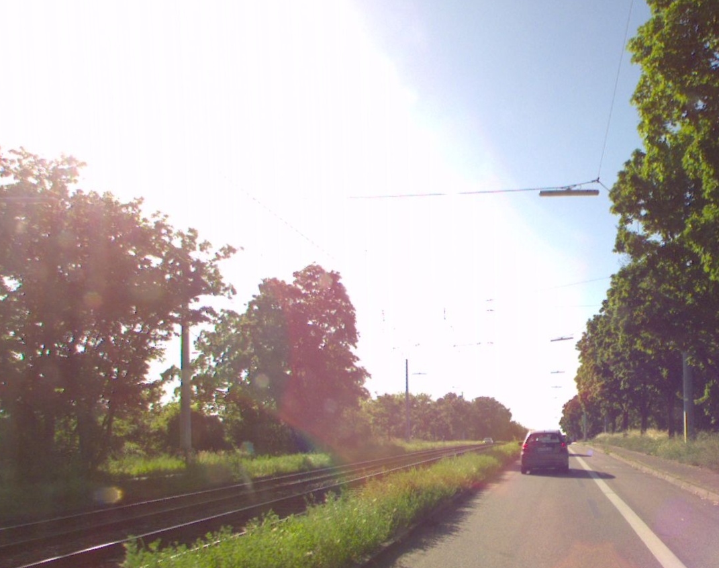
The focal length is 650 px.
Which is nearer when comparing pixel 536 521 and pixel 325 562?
pixel 325 562

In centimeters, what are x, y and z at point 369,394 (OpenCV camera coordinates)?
(122, 1150, 7151)

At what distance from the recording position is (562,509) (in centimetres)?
1105

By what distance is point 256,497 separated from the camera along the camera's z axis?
16196 millimetres

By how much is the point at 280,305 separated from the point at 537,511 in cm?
4282

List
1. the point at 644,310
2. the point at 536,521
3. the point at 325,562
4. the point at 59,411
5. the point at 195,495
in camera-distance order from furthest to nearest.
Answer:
the point at 59,411 > the point at 644,310 > the point at 195,495 > the point at 536,521 > the point at 325,562

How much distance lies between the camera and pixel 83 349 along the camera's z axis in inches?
1166

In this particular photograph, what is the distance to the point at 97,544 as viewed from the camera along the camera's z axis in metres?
10.1

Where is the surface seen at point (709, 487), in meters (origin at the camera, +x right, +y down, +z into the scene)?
(7.89, 4.40, 13.02)

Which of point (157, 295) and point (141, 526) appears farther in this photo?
point (157, 295)

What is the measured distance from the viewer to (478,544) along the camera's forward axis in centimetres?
806

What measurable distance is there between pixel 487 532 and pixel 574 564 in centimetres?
281

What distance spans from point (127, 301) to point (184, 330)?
449 cm

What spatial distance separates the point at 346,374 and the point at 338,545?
144 ft

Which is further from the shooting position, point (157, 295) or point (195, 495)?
point (157, 295)

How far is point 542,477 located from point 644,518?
9.75 meters

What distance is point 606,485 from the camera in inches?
617

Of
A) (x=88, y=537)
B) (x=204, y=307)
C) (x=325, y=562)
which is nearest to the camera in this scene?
(x=325, y=562)

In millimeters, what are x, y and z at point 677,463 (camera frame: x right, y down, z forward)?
(11437, 6206, 21251)

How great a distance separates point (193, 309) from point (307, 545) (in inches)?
991

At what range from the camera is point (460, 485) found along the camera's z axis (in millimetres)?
14532

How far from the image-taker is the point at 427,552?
769 centimetres

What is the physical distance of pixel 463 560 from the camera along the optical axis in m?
7.06
